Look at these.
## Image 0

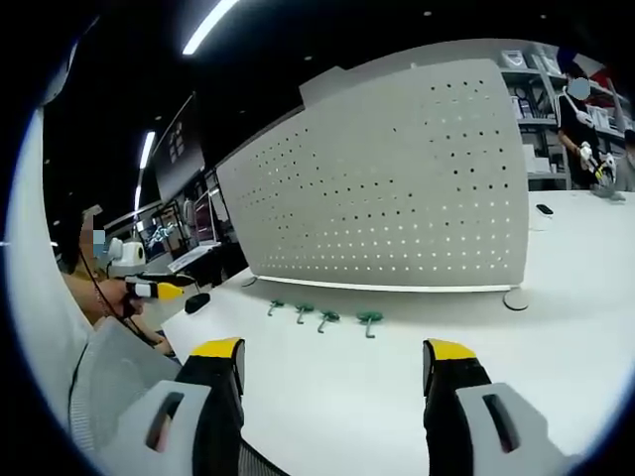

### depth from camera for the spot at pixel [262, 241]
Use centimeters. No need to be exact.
~55 cm

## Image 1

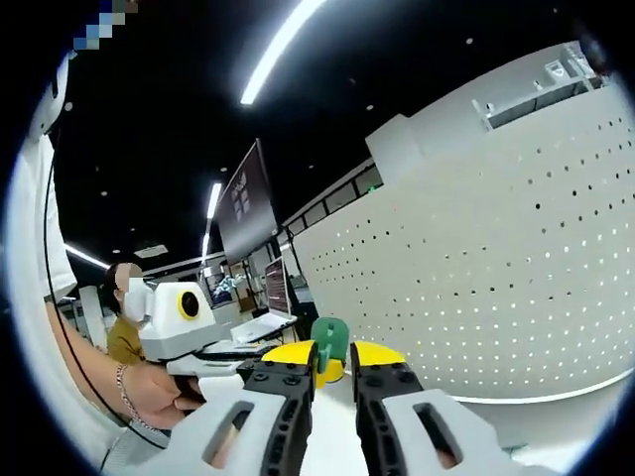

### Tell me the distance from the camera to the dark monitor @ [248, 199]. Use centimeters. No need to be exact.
~75 cm

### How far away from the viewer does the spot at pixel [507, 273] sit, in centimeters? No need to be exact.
~17 cm

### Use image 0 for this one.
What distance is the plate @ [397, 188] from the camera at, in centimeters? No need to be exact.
~31 cm

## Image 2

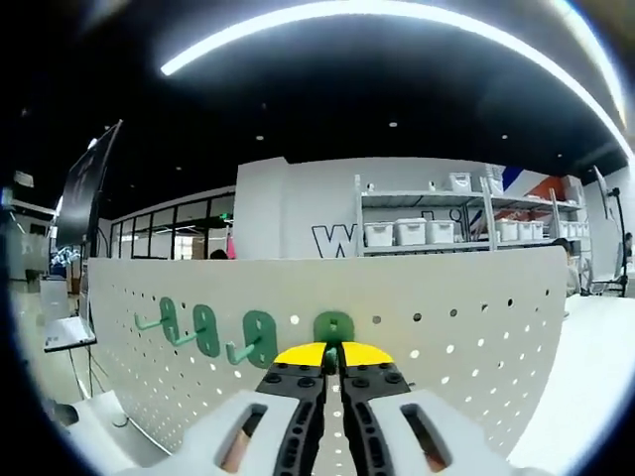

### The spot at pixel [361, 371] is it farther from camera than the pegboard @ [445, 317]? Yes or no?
no

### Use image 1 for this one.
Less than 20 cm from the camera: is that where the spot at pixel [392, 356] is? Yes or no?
yes

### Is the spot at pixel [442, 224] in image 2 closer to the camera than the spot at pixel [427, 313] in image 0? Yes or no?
no

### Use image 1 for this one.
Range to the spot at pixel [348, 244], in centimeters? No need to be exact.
~36 cm

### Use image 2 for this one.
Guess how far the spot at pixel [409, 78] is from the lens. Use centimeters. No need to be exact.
~145 cm

